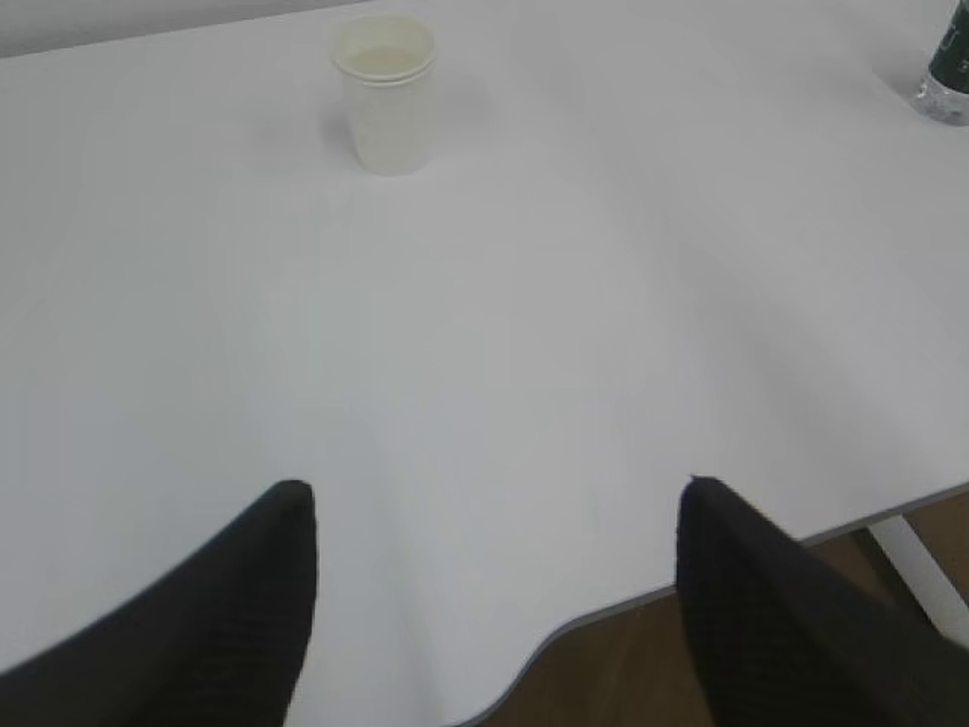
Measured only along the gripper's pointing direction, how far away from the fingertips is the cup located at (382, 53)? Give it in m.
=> 0.428m
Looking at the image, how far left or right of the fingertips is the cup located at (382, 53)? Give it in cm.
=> Left: 7.3cm
